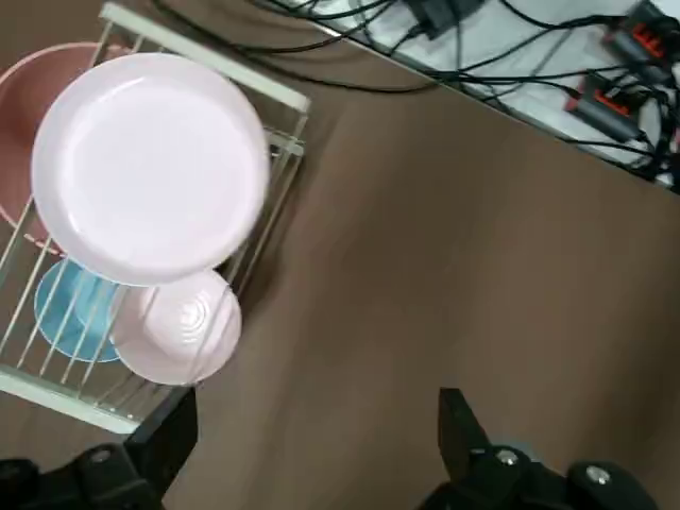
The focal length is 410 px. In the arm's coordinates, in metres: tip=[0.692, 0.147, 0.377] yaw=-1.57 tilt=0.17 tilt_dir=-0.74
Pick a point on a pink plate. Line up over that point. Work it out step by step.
Pink plate: at (180, 323)
Spot straight below the gripper: (305, 301)
Error right in the image: about -0.127 m
Error up in the image: about -0.012 m
Image right, in the arm's axes = (cos(yaw), sin(yaw)) = (cos(-1.57), sin(-1.57)) = (0.001, -1.000)
Image up, in the arm's axes = (-sin(yaw), cos(yaw)) = (1.000, 0.001)
Move = error right * image right + error up * image up = -0.127 * (0.001, -1.000) + (-0.012) * (1.000, 0.001) = (-0.012, 0.127) m
Goal = tip + move = (0.692, 0.147) + (-0.012, 0.127) = (0.680, 0.274) m
Length of the move = sqrt((-0.012)^2 + 0.127^2) = 0.128 m
Lined up already (within 0.02 m)? 0.128 >= 0.02, so no
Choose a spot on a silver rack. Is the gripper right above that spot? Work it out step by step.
Silver rack: at (278, 159)
Spot straight below the gripper: (305, 301)
Error right in the image: about -0.034 m
Error up in the image: about 0.177 m
Image right, in the arm's axes = (cos(yaw), sin(yaw)) = (cos(-1.57), sin(-1.57)) = (0.001, -1.000)
Image up, in the arm's axes = (-sin(yaw), cos(yaw)) = (1.000, 0.001)
Move = error right * image right + error up * image up = -0.034 * (0.001, -1.000) + 0.177 * (1.000, 0.001) = (0.177, 0.034) m
Goal = tip + move = (0.692, 0.147) + (0.177, 0.034) = (0.869, 0.181) m
Length of the move = sqrt(0.177^2 + 0.034^2) = 0.180 m
Lined up (within 0.02 m)? 0.180 >= 0.02, so no
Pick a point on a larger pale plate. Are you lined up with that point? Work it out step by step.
Larger pale plate: at (149, 171)
Spot straight below the gripper: (305, 301)
Error right in the image: about -0.131 m
Error up in the image: about 0.124 m
Image right, in the arm's axes = (cos(yaw), sin(yaw)) = (cos(-1.57), sin(-1.57)) = (0.001, -1.000)
Image up, in the arm's axes = (-sin(yaw), cos(yaw)) = (1.000, 0.001)
Move = error right * image right + error up * image up = -0.131 * (0.001, -1.000) + 0.124 * (1.000, 0.001) = (0.124, 0.131) m
Goal = tip + move = (0.692, 0.147) + (0.124, 0.131) = (0.816, 0.278) m
Length of the move = sqrt(0.124^2 + 0.131^2) = 0.180 m
Lined up (within 0.02 m)? 0.180 >= 0.02, so no
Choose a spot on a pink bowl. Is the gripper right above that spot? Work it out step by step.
Pink bowl: at (20, 128)
Spot straight below the gripper: (305, 301)
Error right in the image: about -0.272 m
Error up in the image: about 0.177 m
Image right, in the arm's axes = (cos(yaw), sin(yaw)) = (cos(-1.57), sin(-1.57)) = (0.001, -1.000)
Image up, in the arm's axes = (-sin(yaw), cos(yaw)) = (1.000, 0.001)
Move = error right * image right + error up * image up = -0.272 * (0.001, -1.000) + 0.177 * (1.000, 0.001) = (0.177, 0.272) m
Goal = tip + move = (0.692, 0.147) + (0.177, 0.272) = (0.869, 0.419) m
Length of the move = sqrt(0.177^2 + 0.272^2) = 0.325 m
Lined up (within 0.02 m)? 0.325 >= 0.02, so no
